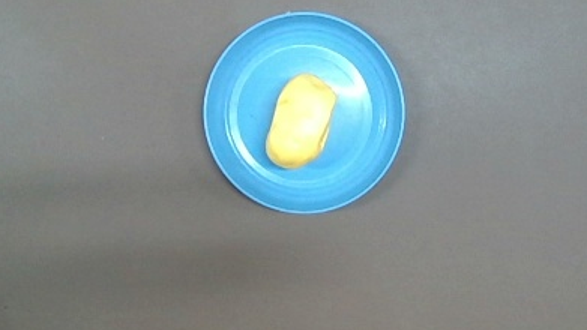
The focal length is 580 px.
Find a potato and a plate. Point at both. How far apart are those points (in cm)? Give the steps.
Potato: at (301, 122), depth ≈ 54.2 cm
Plate: at (234, 159), depth ≈ 58.7 cm
Offset across the image ≈ 7.6 cm
Depth offset = 58.7 - 54.2 = 4.5 cm
Straight-line distance = √(offset across the image² + depth offset²) = √(7.6² + 4.5²) = 8.8 cm
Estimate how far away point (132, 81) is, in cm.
59.2
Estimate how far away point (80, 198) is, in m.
0.603
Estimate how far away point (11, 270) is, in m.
0.609
